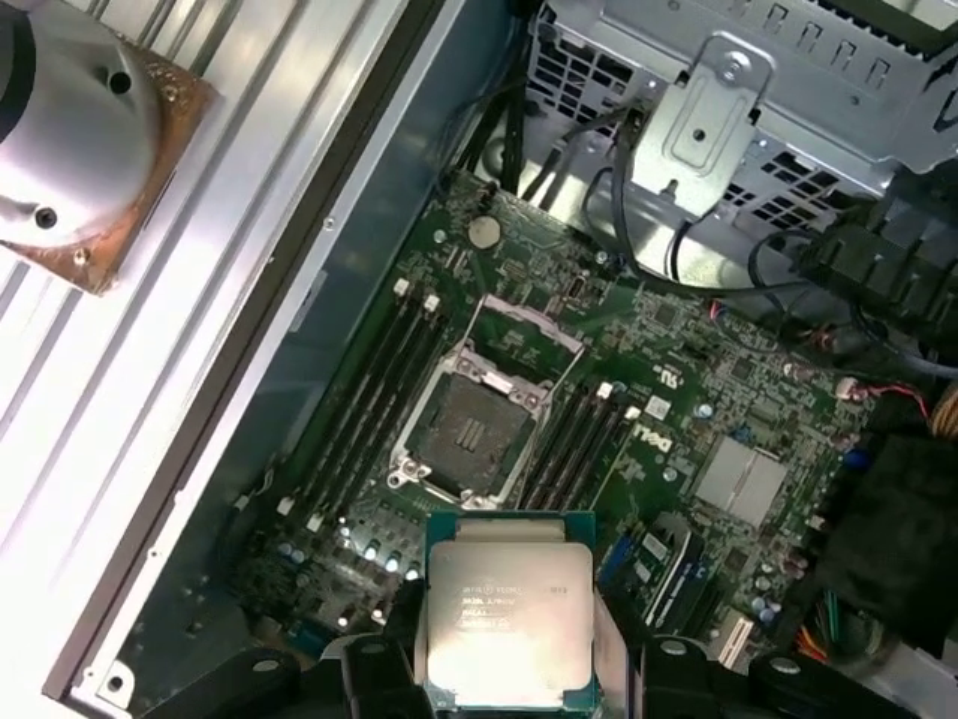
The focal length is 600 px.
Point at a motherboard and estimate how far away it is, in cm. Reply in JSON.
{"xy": [514, 378], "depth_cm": 35.6}
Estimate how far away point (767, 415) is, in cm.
36.6
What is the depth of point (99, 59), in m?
0.348
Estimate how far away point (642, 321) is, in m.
0.368
